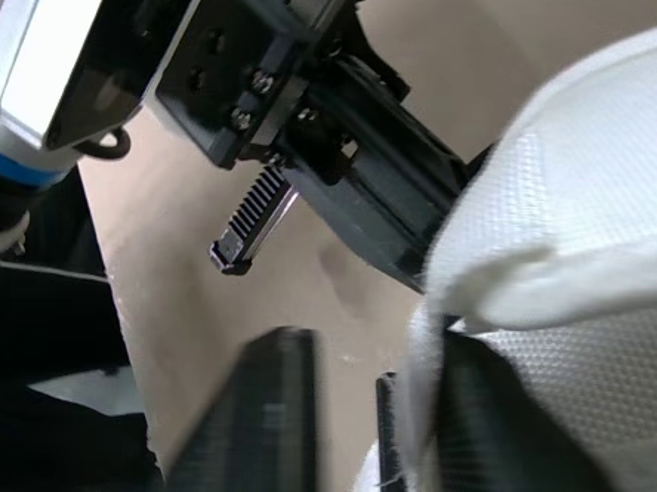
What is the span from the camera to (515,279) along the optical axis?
0.239ft

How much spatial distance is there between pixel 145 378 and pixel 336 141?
0.167m

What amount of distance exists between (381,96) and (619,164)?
8.1cm

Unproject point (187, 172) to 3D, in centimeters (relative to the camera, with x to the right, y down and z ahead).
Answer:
(-7.1, -3.7, 28.9)

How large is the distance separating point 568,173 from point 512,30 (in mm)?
124

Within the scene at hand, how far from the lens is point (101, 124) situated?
12.3cm

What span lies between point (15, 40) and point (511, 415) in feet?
0.328

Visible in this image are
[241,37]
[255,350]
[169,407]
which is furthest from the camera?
[169,407]

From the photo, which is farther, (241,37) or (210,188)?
(210,188)

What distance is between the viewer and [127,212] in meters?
0.322

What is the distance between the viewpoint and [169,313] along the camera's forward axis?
261mm

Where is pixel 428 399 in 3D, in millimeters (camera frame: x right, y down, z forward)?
(14, 22, 81)

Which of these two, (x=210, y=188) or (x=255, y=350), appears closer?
(x=255, y=350)

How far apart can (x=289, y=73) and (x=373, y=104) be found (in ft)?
0.071

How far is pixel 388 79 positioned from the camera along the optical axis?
0.167 m

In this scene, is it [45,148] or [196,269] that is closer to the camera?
[45,148]

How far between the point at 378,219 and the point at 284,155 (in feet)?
0.103

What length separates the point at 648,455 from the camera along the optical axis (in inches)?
3.41

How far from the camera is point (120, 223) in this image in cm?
32.4

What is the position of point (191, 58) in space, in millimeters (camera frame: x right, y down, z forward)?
(-33, -45, 140)

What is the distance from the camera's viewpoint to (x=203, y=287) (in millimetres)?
248

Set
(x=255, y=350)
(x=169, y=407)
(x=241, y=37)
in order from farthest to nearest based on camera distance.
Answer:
(x=169, y=407), (x=241, y=37), (x=255, y=350)

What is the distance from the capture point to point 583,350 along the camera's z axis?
0.299 ft
